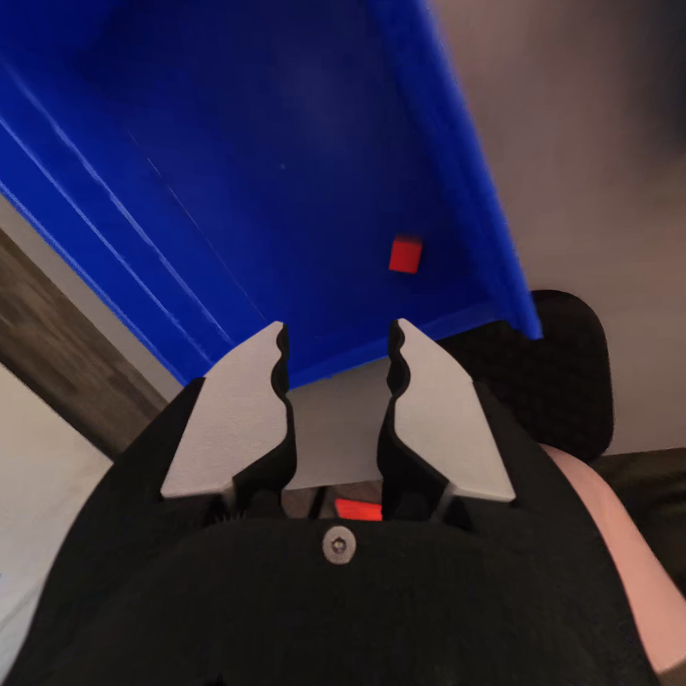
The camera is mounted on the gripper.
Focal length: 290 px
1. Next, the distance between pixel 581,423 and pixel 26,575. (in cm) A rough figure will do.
273cm
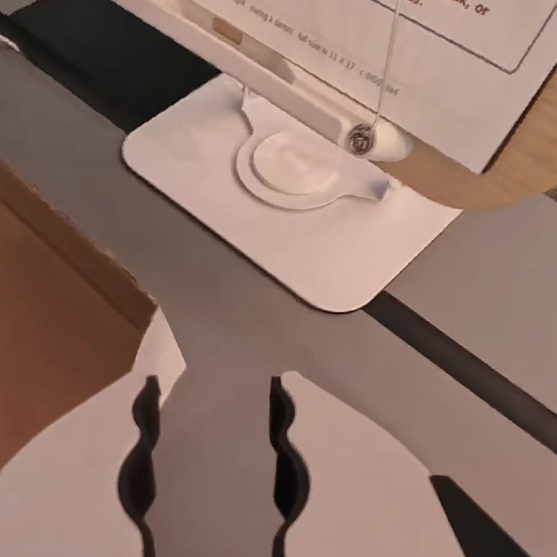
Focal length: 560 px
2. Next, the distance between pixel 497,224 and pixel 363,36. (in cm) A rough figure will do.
23cm
